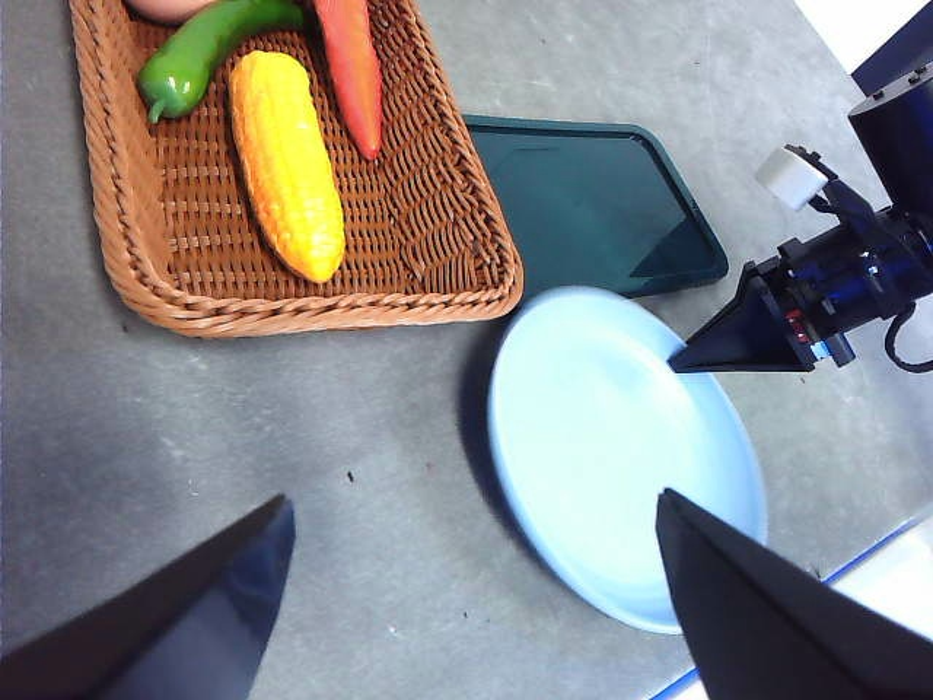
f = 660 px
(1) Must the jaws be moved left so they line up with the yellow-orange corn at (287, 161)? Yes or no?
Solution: Yes
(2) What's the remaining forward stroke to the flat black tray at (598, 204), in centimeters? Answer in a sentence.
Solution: Along the gripper's pointing direction, the flat black tray at (598, 204) lies ahead of the fingertips by 42.7 cm.
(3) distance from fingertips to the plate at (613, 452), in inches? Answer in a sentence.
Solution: Right now, the plate at (613, 452) is 11.7 in from the gripper tips.
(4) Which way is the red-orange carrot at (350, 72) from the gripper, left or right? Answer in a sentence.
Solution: Aligning the TCP with the red-orange carrot at (350, 72) requires a shift to the left.
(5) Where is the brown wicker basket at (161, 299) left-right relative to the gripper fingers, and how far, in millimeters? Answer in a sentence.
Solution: The lateral offset of the brown wicker basket at (161, 299) from the gripper fingertips is 122 mm to the left.
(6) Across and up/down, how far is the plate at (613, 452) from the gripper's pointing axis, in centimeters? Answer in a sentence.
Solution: The sideways and vertical offset from the gripper's axis to the plate at (613, 452) is 8.2 cm to the right and 13.0 cm down.
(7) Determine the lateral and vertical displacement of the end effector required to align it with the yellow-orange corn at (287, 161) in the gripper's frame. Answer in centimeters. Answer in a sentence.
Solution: The alignment correction needed for the yellow-orange corn at (287, 161) in gripper coordinates is 9.5 cm to the left and 4.4 cm up.
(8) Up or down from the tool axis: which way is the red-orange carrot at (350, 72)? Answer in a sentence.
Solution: For pointing at the red-orange carrot at (350, 72), the required vertical shift in gripper coordinates is up.
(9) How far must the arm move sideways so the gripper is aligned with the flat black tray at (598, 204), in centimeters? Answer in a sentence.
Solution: The left/right gap between the gripper fingers and the flat black tray at (598, 204) measures 9.5 cm to the right.
